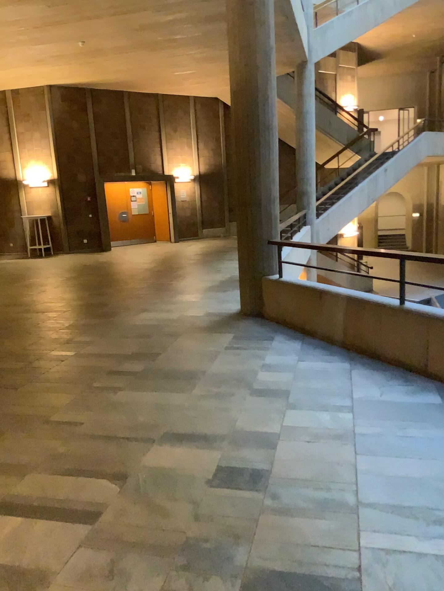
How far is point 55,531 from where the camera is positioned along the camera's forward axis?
229 centimetres

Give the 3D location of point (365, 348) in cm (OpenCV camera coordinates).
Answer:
(131, 54, 447)

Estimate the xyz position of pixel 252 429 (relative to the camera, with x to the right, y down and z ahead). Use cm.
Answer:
(20, 91, 318)

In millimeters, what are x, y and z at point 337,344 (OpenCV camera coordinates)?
(1139, 538, 4797)

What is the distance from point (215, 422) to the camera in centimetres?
330

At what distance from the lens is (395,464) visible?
269cm

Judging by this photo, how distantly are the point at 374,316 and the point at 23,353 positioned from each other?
3435 millimetres

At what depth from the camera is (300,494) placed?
2.47 m

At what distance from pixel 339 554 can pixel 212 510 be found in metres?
0.64

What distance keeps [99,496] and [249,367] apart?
79.3 inches

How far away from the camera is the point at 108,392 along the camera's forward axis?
153 inches

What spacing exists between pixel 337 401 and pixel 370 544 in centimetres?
147

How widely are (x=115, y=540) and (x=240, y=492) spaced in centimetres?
66

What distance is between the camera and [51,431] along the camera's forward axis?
3.31m

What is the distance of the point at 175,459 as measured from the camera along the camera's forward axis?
2861 mm

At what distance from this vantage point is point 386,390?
3.68 metres

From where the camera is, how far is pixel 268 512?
7.68 ft
